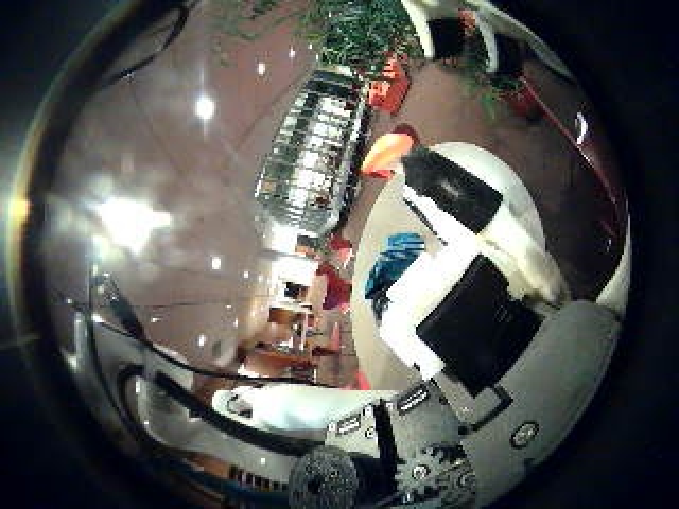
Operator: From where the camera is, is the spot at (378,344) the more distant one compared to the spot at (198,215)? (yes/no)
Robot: no
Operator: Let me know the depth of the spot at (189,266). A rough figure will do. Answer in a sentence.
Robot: The distance between the lens and the spot at (189,266) is 2.1 m.
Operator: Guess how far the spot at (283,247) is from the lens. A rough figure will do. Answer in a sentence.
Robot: The range from the camera to the spot at (283,247) is 5.6 m.
